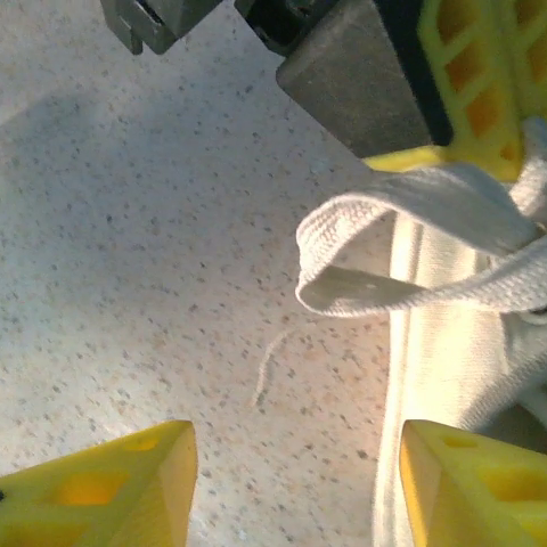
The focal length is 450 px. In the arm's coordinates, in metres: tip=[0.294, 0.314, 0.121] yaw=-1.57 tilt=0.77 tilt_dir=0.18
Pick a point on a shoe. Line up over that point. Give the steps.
Shoe: at (515, 293)
Spot straight below the gripper: (341, 428)
Error right in the picture ≈ 0.051 m
Error up in the picture ≈ 0.033 m
Picture right, in the arm's axes = (cos(yaw), sin(yaw)) = (cos(-1.57), sin(-1.57)) = (0.001, -1.000)
Picture up, in the arm's axes = (-sin(yaw), cos(yaw)) = (1.000, 0.001)
Move = error right × picture right + error up × picture up = 0.051 × (0.001, -1.000) + 0.033 × (1.000, 0.001) = (0.033, -0.051) m
Target = tip + move = (0.294, 0.314) + (0.033, -0.051) = (0.327, 0.263) m
Distance to move = √(0.033² + (-0.051)²) = 0.061 m
Lined up to begin with (within 0.02 m)? 0.061 ≥ 0.02, so no
